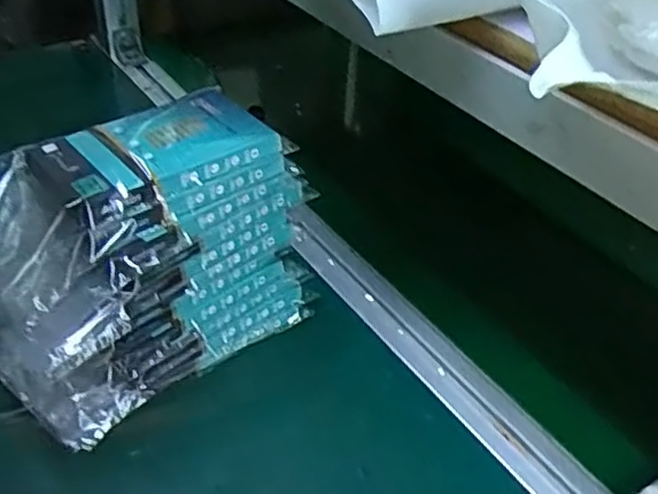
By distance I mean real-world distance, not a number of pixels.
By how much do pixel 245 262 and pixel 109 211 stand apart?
0.11 meters

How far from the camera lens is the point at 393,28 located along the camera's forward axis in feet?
1.25

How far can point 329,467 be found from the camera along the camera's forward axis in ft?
1.62

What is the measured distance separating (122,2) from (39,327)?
57.6cm

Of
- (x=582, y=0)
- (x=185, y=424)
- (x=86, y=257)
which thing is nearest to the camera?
(x=582, y=0)

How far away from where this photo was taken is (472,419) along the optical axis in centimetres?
49.6

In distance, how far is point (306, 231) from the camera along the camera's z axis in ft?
1.71

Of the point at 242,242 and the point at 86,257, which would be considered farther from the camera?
the point at 242,242

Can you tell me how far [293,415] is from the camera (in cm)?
50.5

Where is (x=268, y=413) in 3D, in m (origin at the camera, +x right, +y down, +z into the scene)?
(-0.041, 0.112, 0.503)

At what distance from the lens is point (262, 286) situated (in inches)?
20.16

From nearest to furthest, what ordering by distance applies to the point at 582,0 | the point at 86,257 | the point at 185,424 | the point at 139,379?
the point at 582,0 → the point at 86,257 → the point at 139,379 → the point at 185,424

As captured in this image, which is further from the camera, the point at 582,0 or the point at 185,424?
the point at 185,424

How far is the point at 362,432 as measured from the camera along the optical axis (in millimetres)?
498

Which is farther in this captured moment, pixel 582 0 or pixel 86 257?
pixel 86 257

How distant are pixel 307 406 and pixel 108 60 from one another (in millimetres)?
524

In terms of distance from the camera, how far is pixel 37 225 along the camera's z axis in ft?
1.36

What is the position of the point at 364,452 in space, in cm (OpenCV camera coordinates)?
(2.3, 13.5, 49.2)

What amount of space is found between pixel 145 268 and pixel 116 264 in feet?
0.05

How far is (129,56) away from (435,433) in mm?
583

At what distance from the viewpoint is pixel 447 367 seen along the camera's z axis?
1.730 ft

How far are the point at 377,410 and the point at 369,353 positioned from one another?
0.04 metres

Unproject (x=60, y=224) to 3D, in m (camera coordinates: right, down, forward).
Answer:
(-0.146, -0.012, 0.402)
